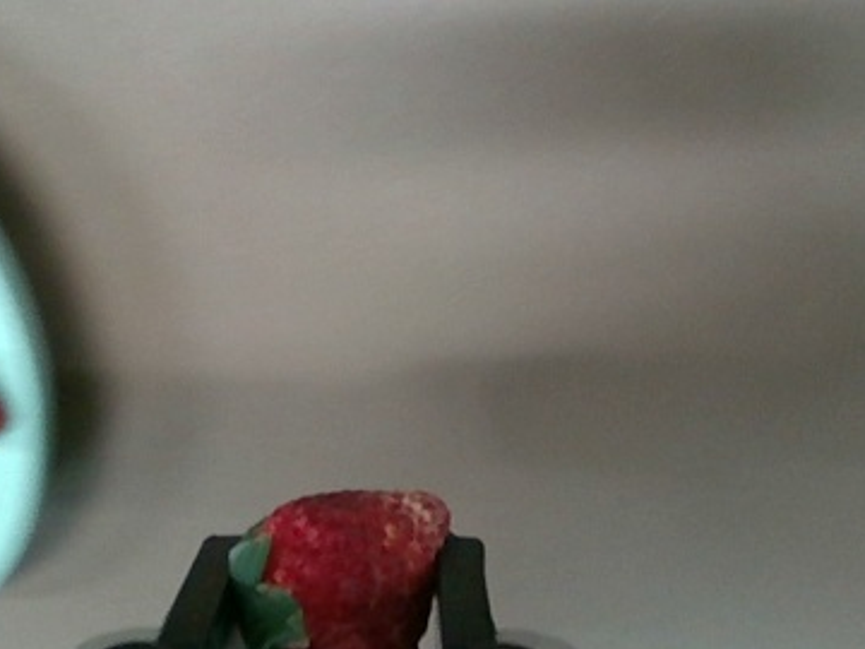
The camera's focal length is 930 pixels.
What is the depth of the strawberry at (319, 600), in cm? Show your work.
True size ≈ 2.9 cm
Endpoints: (239, 600), (431, 600)
Size in pixels = 431 - 239 = 192 px
Depth = focal length * true size / size in pixels = 930 * 2.9 / 192 = 14.0 cm
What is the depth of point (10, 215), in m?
0.248
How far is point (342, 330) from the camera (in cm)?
23.4
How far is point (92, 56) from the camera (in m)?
0.226
